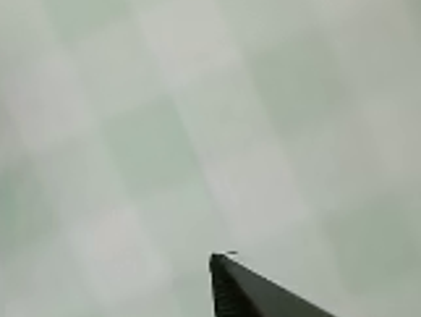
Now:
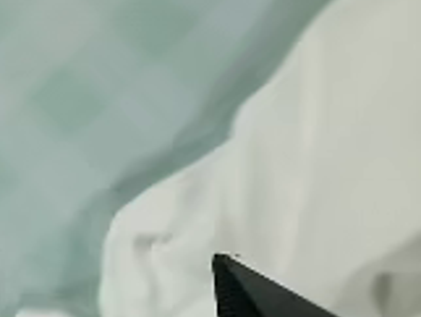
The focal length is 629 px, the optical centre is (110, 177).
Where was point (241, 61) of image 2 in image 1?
out of view
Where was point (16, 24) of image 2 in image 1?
out of view
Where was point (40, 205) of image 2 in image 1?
[378, 148]
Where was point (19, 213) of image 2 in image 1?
[345, 149]
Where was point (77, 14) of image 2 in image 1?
out of view
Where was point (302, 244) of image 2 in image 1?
out of view
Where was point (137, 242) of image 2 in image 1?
out of view
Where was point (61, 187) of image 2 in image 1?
[416, 133]
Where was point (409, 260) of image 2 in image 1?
out of view
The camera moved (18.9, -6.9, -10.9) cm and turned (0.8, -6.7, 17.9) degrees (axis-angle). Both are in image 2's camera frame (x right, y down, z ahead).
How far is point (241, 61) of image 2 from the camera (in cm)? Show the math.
In image 1: out of view, so can't triangulate
Estimated depth ≈ 34.8 cm
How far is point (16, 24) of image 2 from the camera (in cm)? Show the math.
In image 1: out of view, so can't triangulate
Estimated depth ≈ 37.4 cm
